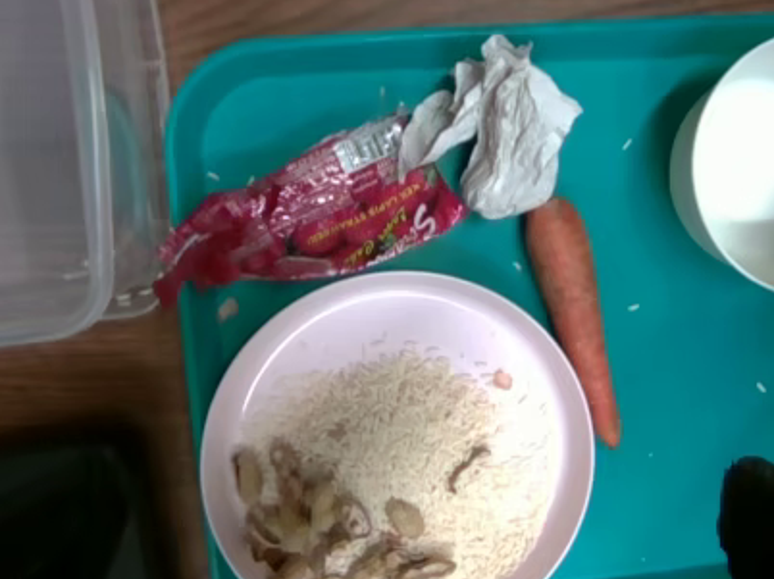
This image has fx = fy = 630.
If the gripper must move toward the red wrapper, should it shift left or right in the camera image?
left
Would the NumPy slice img[:, img.shape[1] // 2:] include the carrot?
yes
Dragging the carrot to the right in the image: away from the centre or toward the centre?
away from the centre
After turning the printed photo 180 degrees, which side of the white tissue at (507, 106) is the red wrapper on, right or left?
right
